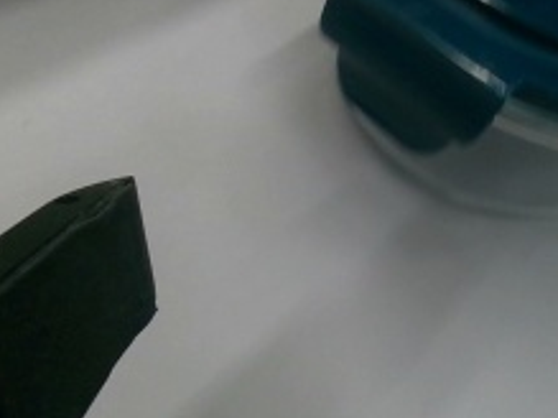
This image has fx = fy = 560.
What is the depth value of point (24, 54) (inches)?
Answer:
7.8 inches
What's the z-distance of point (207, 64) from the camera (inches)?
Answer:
8.0 inches
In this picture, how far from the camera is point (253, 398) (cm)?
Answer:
14.0 centimetres
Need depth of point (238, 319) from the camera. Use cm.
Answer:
15.1 centimetres
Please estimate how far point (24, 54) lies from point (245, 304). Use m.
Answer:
0.115 metres
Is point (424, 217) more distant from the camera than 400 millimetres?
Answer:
Nope
